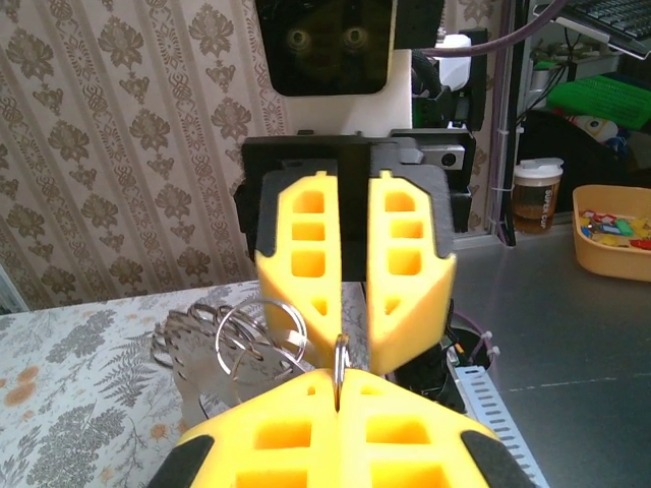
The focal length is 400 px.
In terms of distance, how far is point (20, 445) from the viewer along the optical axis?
503 millimetres

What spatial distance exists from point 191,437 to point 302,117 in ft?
0.434

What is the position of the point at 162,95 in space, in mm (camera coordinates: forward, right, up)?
(649, -275, 247)

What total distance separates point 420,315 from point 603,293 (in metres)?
0.663

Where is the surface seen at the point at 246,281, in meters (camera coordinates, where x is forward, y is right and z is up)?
(0.846, -0.176, -0.078)

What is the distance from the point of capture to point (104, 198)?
0.732 m

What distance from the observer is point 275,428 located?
2.85 inches

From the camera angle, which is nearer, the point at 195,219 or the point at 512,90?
the point at 512,90

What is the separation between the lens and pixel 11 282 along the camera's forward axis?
0.806 meters

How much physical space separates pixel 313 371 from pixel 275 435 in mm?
18

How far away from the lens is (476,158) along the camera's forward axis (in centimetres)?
75.0

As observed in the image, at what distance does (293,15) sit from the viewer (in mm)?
125

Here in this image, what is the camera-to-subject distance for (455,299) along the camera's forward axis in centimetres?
65.6

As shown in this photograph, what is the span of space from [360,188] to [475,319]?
1.692ft

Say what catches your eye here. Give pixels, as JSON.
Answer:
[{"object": "keyring", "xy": [341, 358]}]

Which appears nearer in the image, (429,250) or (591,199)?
(429,250)

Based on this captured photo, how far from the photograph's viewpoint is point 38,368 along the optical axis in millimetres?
622

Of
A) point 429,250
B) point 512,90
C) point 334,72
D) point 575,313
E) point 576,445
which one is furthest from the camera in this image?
point 512,90
